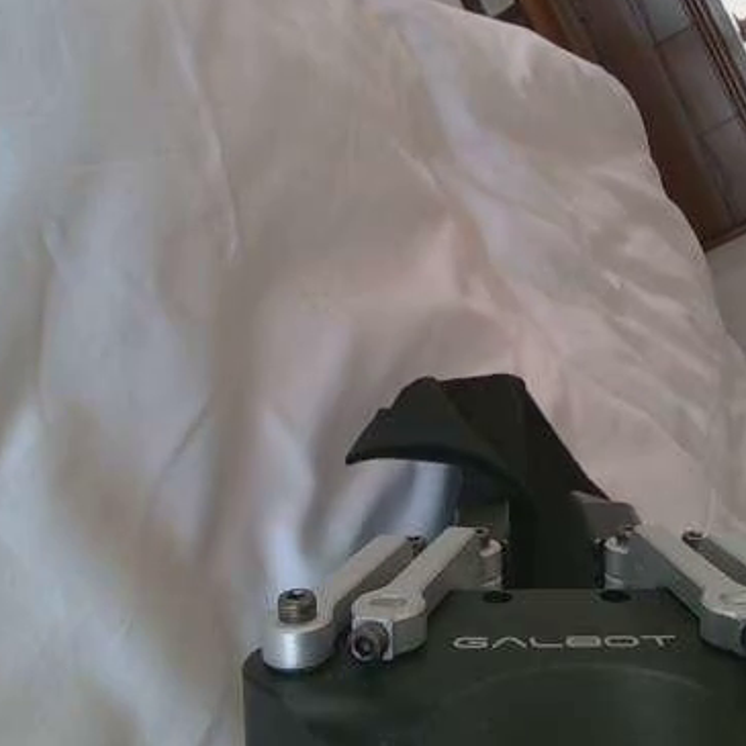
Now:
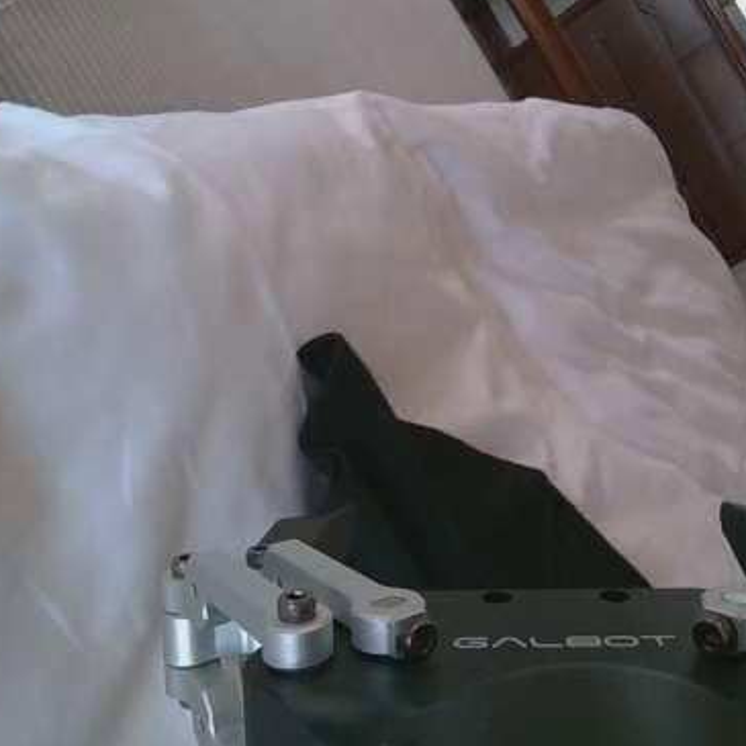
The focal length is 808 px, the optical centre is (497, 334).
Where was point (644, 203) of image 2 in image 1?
[620, 160]
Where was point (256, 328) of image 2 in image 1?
[170, 104]
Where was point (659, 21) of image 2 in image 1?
[639, 2]
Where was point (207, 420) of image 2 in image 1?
[89, 196]
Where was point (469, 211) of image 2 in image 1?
[442, 105]
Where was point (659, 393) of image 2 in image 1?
[632, 340]
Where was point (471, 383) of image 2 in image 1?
[435, 272]
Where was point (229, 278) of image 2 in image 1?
[137, 31]
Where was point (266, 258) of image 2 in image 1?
[191, 29]
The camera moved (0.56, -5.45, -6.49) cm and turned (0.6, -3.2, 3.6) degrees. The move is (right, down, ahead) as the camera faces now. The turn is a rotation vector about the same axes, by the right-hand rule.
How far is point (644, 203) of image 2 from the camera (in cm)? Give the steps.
In image 1: (620, 160)
Lens distortion: small
With the camera's turn undone = (620, 160) rotated by (-0.6, 3.2, -3.6) degrees = (655, 158)
Shift in y = 158 - 203 = -45 px
Pixels from centre = 158 - 334 = -176 px
Depth = (focal length * move down - pixels from centre * move ahead) / shift = (808 * (-5.45) - (-176) * (-6.49)) / (-45) = (-4403.6 - 1142.24) / (-45) = -5545.84 / (-45) = 123.2 cm
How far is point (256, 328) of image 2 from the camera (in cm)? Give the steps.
In image 1: (170, 104)
Lens distortion: small
With the camera's turn undone = (170, 104) rotated by (-0.6, 3.2, -3.6) degrees = (209, 137)
Shift in y = 137 - 328 = -191 px
Pixels from centre = 137 - 334 = -197 px
Depth = (focal length * move down - pixels from centre * move ahead) / shift = (808 * (-5.45) - (-197) * (-6.49)) / (-191) = (-4403.6 - 1278.53) / (-191) = -5682.13 / (-191) = 29.7 cm
